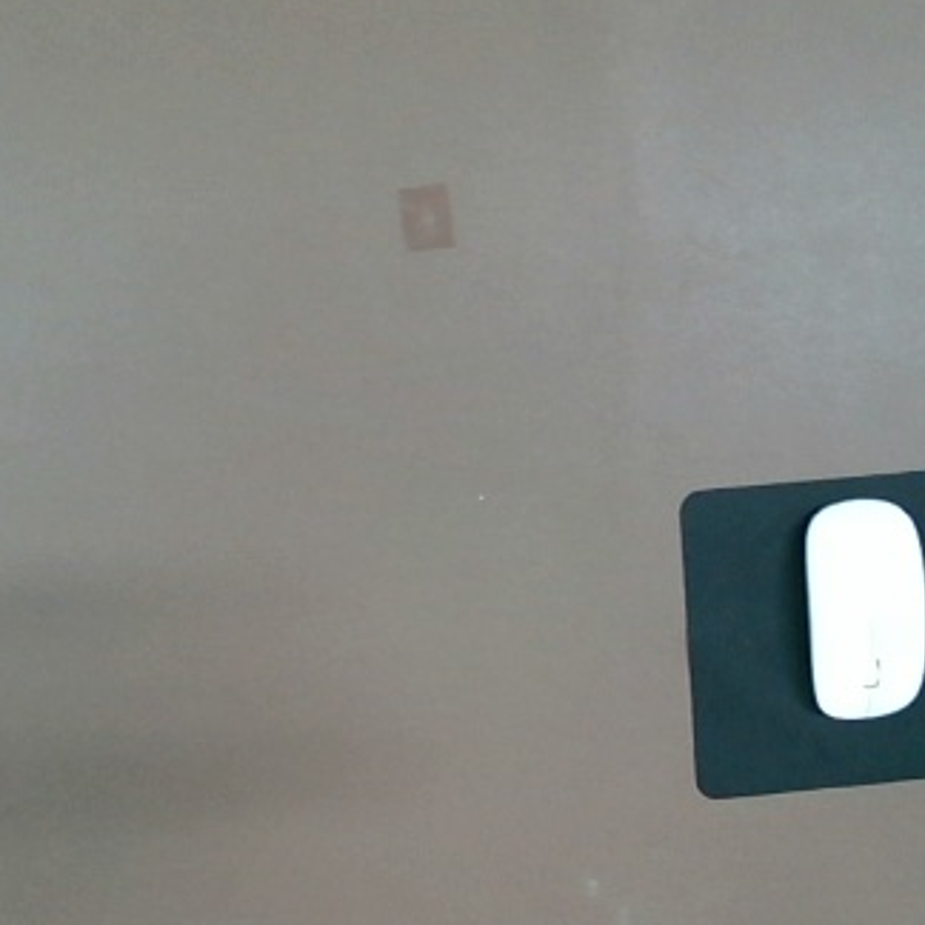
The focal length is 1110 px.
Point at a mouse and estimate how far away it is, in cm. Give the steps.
Pixel: (863, 546)
Edge pixels: (866, 498), (866, 718)
Size in pixels = 718 − 498 = 220 px
Real size ≈ 11.2 cm
Depth = focal length × real size ÷ size in pixels = 1110 × 11.2 ÷ 220 = 56.5 cm
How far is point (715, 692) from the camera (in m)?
0.571
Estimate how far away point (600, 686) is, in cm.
56.9
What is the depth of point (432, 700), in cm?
56.8
